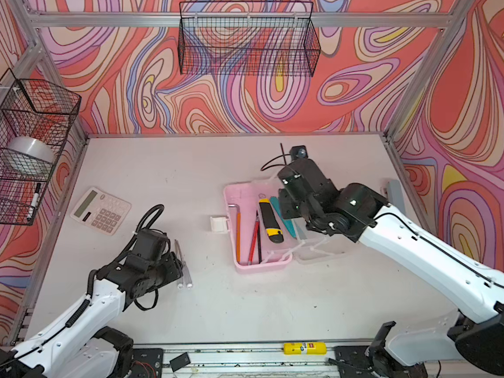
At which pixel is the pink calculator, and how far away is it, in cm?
(98, 209), 99.9 cm
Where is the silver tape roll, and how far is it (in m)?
(27, 149), 0.750 m
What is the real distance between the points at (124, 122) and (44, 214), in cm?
43.0
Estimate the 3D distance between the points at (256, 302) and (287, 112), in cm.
68.7
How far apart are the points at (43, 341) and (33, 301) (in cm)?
49.2
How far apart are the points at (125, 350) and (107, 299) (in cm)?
18.9
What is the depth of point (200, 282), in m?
0.876
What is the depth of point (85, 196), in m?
1.012
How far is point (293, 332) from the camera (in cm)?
80.2
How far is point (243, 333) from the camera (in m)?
0.794
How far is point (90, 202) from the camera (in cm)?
100.9
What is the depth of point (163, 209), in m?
0.748
